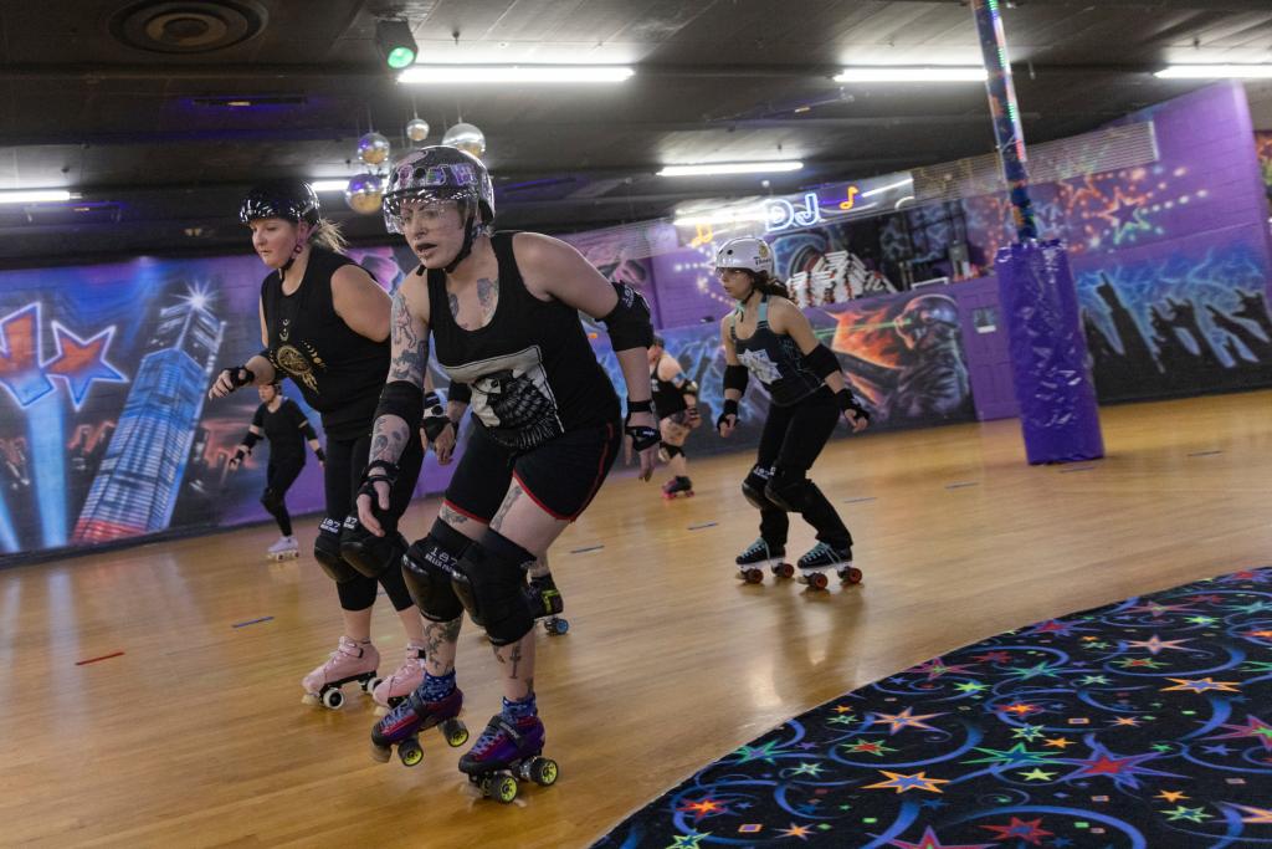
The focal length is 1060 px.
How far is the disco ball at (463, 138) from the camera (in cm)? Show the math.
Endpoints: (443, 135), (485, 151)
Physical size ≈ 31.8 cm
Apparent size = √((485 - 443)² + (151 - 135)²) = 45 px
Depth = focal length · physical size / apparent size = 1060 · 31.8 / 45 = 749.1 cm
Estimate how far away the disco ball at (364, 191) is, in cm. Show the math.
Endpoints: (365, 172), (365, 214)
Physical size ≈ 30.7 cm
Apparent size = 214 - 172 = 42 px
Depth = focal length · physical size / apparent size = 1060 · 30.7 / 42 = 774.8 cm
